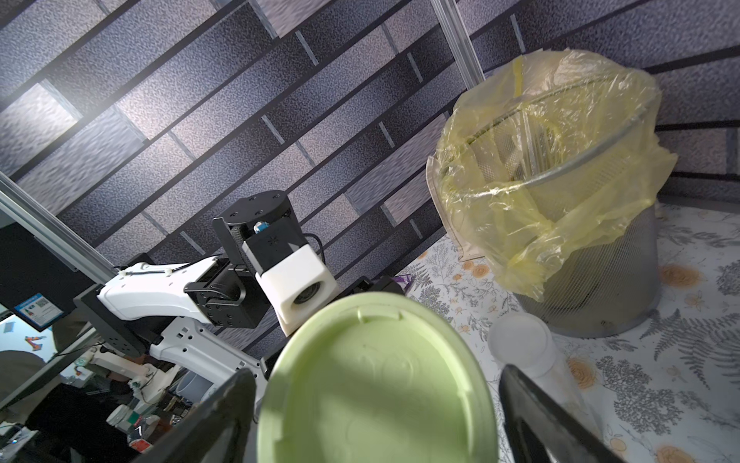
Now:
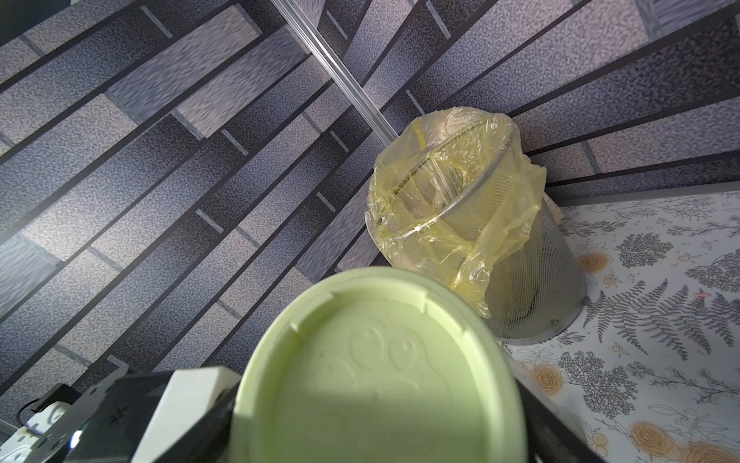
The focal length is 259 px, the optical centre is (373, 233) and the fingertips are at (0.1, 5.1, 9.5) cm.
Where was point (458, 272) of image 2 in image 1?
[525, 249]
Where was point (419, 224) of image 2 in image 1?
[496, 187]
